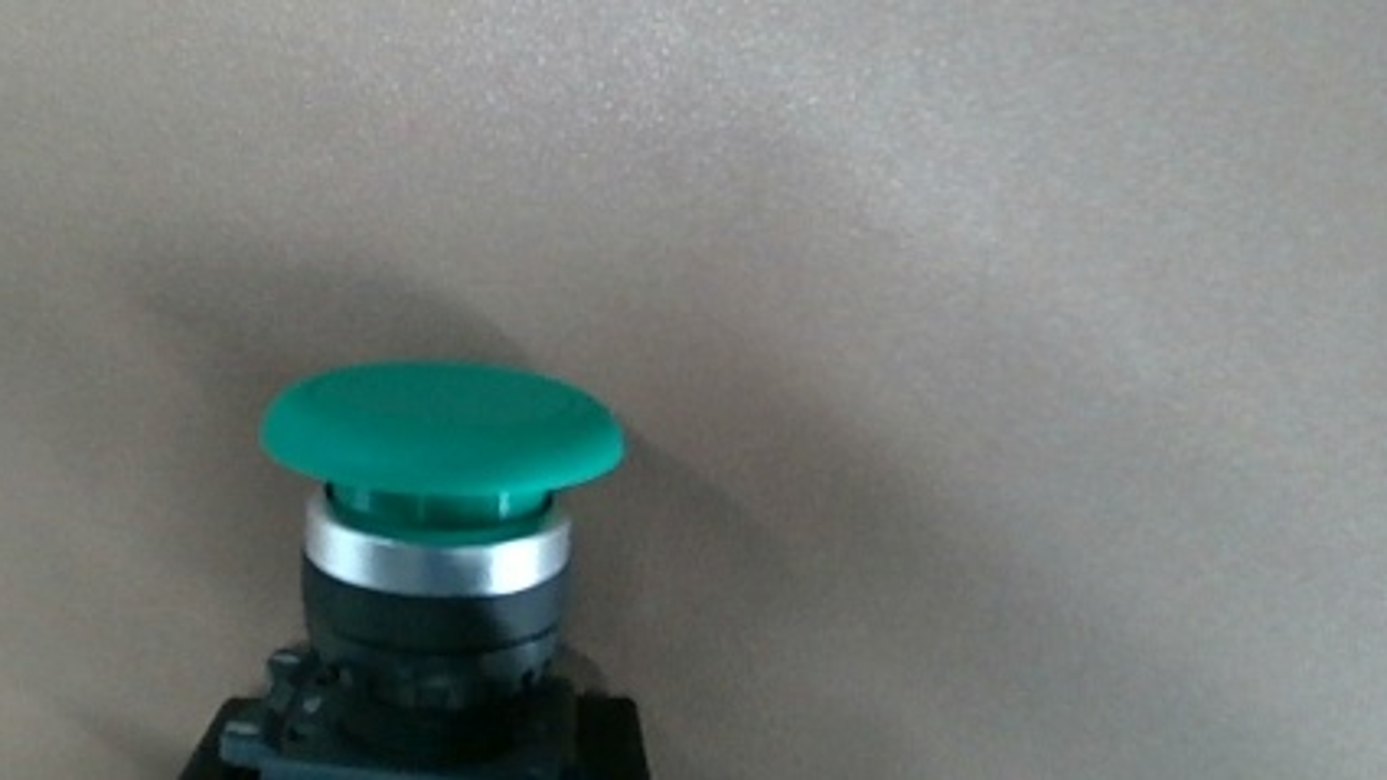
Operator: How far back from the lens is the green cap located at 425,452 in millimeters?
Robot: 128 mm
Operator: What is the longest measurement of the green cap located at 425,452 in millimeters?
Robot: 38 mm
